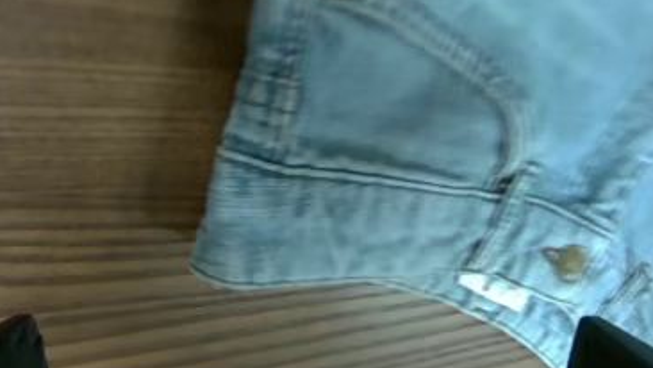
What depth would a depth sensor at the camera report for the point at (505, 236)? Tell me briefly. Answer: Close to 24.5 cm.
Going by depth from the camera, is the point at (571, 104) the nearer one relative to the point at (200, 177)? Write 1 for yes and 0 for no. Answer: 0
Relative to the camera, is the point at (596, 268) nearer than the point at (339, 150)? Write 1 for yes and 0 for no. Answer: 0
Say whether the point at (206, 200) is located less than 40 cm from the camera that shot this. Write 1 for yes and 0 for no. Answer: 1
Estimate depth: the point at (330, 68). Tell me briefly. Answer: Roughly 17.8 cm from the viewpoint.
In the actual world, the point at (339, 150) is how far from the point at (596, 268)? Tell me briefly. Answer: That's roughly 16.5 cm.
